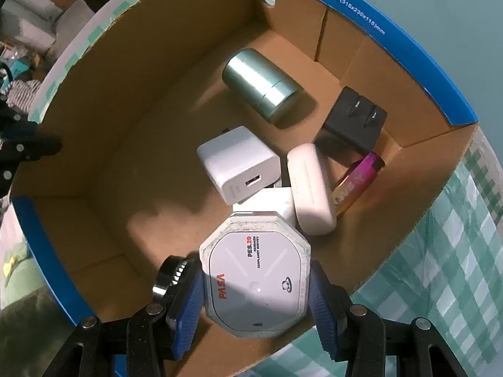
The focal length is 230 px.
(1) If the white charger should be pushed toward the pink lighter, do the fingers go on its left or right side in the camera image?
A. right B. left
Solution: B
(2) Would a block dropped immediately to the image-left of the pink lighter crowd the space between the pink lighter and the white charger?
A. no B. yes
Solution: B
